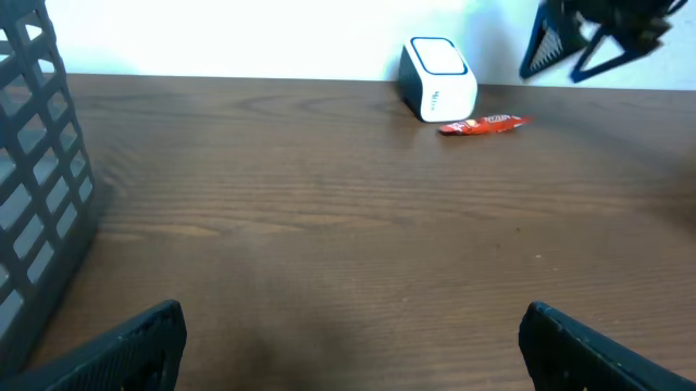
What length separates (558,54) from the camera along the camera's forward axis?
1.156 ft

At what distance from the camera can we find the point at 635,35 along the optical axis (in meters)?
0.340

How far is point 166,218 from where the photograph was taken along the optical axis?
320mm

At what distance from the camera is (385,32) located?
56.8 cm

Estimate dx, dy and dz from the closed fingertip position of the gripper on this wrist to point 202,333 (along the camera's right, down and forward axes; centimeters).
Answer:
(-10.1, 6.1, 14.7)

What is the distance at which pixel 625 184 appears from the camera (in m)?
0.443

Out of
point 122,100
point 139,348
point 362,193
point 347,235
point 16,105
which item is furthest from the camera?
point 122,100

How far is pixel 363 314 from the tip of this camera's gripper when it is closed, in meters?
0.181

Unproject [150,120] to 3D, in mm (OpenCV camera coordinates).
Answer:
(-254, -97, 445)

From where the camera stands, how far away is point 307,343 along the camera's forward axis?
245 mm

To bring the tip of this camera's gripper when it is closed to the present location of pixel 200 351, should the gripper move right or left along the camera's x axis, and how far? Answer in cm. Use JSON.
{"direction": "left", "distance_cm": 9.9}

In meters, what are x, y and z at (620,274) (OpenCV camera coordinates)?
(0.250, 0.072, 0.324)

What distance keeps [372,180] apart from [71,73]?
0.486m

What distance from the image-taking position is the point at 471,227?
35.3 cm

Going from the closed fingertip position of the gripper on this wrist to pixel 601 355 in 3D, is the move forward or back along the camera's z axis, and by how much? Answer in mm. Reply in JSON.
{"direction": "back", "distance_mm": 30}

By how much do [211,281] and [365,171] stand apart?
0.682 ft

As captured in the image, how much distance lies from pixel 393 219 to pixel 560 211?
0.194 metres

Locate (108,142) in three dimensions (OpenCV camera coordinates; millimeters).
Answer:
(-275, -61, 397)

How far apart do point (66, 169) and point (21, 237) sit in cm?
6.0

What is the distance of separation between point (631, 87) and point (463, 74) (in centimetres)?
48.0

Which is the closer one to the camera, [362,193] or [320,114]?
[362,193]

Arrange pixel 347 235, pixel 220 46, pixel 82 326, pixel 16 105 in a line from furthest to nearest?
pixel 220 46
pixel 347 235
pixel 82 326
pixel 16 105

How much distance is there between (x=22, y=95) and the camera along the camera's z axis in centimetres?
19.0

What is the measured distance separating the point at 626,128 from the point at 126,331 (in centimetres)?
72.1

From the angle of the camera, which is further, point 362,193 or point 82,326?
point 362,193

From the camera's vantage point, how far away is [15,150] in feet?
0.597

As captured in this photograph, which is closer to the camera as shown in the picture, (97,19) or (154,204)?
(154,204)
